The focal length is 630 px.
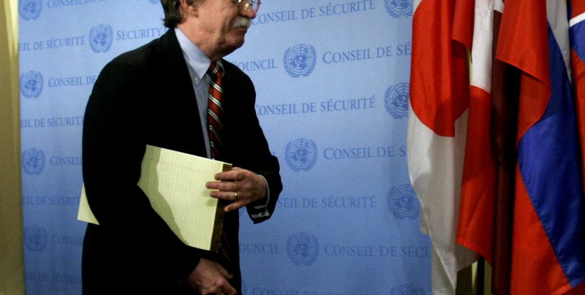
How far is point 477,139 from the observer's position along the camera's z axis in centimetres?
204

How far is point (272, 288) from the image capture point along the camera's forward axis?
2.66 metres

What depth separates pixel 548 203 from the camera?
1.94 meters

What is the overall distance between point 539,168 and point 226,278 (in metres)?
1.08

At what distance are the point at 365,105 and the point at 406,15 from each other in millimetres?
378

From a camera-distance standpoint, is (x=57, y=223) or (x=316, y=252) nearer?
(x=316, y=252)

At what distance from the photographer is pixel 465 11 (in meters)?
2.11

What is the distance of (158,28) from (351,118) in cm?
105

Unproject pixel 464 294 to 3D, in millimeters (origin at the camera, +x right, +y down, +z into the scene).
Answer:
(649, 558, 2406)

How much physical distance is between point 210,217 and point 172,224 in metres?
0.09

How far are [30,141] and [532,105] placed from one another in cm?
241

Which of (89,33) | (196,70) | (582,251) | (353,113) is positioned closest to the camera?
(196,70)

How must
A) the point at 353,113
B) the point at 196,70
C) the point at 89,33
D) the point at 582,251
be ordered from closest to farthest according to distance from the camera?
the point at 196,70 < the point at 582,251 < the point at 353,113 < the point at 89,33

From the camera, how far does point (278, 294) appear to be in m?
2.65

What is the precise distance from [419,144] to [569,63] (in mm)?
529

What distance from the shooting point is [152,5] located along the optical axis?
293cm

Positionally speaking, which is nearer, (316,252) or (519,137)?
(519,137)

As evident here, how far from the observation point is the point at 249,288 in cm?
271

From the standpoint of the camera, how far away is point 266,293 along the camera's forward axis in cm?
267

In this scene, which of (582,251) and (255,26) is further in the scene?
(255,26)

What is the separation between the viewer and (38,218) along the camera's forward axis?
3.16 meters

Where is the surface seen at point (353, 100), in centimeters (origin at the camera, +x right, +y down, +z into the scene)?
(24, -19, 251)

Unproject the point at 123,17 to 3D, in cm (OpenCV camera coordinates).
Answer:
(-80, -61, 298)
